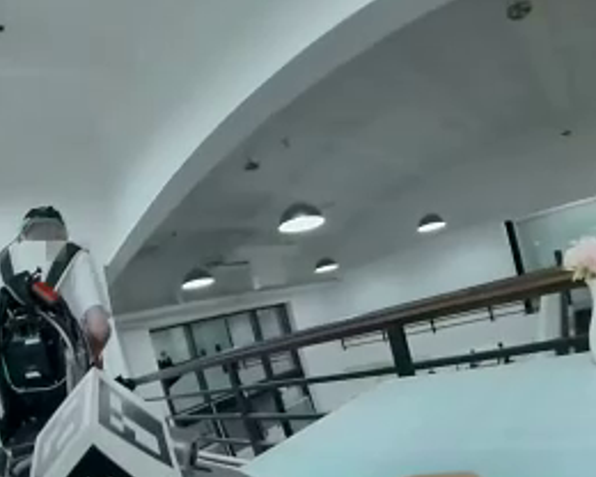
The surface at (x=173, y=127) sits 2.56 metres from the camera.
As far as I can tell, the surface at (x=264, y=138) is 4.49 metres from the camera.
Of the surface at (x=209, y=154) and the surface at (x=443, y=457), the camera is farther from the surface at (x=209, y=154).
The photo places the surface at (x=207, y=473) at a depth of 0.24 metres.
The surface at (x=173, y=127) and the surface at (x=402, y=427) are 2.48 metres apart.
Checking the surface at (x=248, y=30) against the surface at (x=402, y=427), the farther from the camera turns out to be the surface at (x=248, y=30).
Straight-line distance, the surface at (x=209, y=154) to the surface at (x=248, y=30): 0.72 metres.
